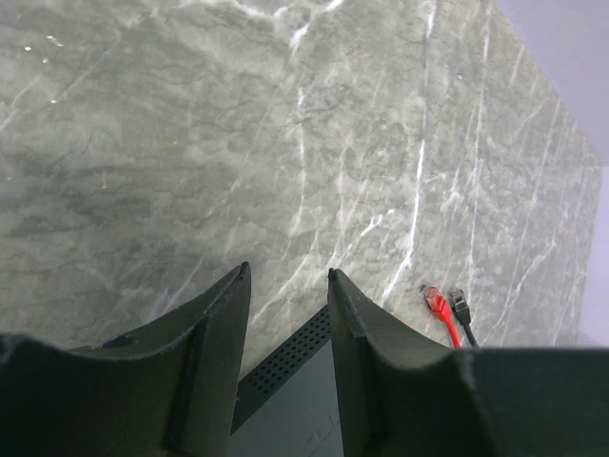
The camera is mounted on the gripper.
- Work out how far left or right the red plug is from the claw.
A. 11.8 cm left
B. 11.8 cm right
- B.
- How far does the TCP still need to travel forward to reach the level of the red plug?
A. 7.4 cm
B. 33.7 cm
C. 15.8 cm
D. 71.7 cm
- A.
